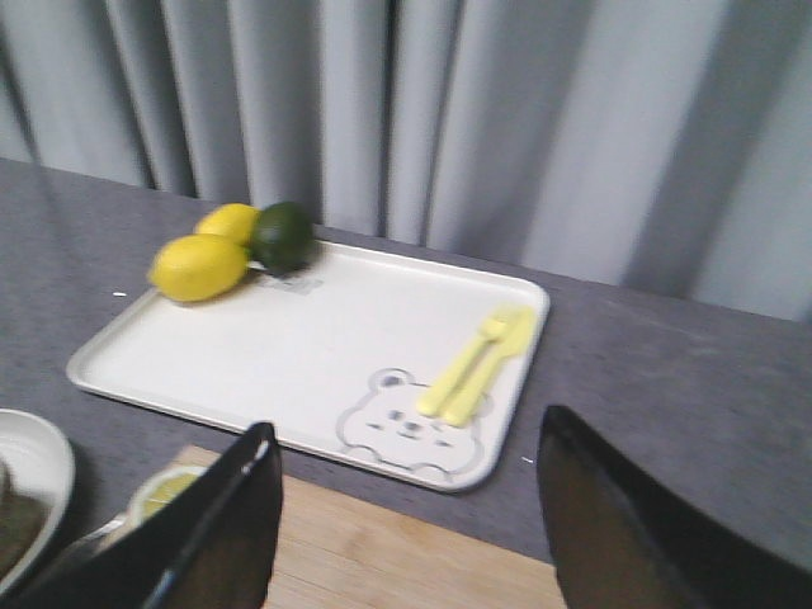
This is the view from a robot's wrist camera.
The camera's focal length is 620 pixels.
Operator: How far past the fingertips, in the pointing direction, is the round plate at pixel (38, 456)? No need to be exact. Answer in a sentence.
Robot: It's 286 mm.
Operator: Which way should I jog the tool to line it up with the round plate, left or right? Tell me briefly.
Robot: The round plate? left.
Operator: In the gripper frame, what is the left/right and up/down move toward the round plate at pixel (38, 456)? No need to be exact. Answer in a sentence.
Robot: You'd move 268 mm left and 202 mm down.
